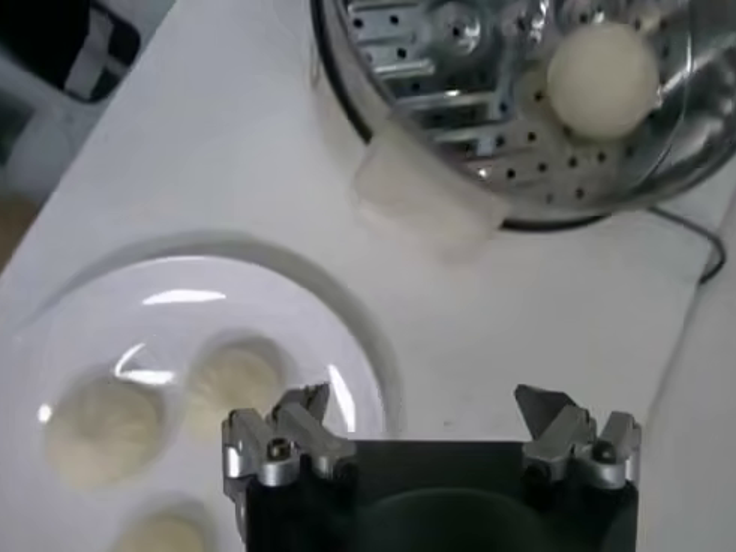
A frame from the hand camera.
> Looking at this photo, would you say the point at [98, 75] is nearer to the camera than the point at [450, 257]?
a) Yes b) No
b)
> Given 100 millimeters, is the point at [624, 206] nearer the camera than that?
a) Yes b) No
b)
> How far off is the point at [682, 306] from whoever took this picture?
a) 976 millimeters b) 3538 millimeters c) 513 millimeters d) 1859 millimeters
c)
